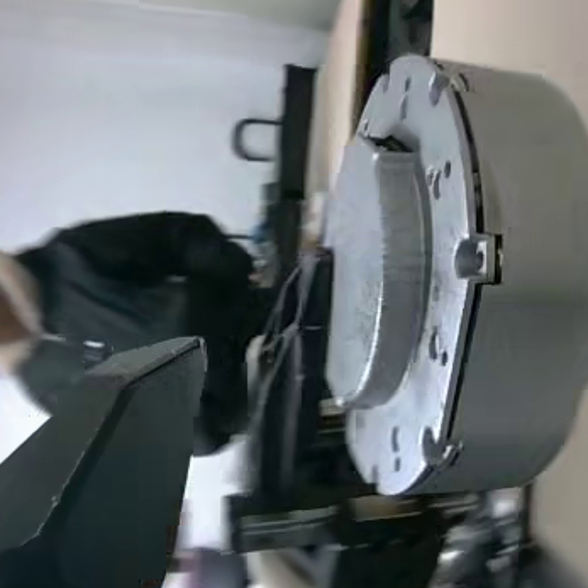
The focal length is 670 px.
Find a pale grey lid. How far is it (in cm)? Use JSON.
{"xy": [390, 300], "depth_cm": 11.2}
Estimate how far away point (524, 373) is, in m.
0.102
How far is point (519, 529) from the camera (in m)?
0.314
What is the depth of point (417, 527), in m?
0.179
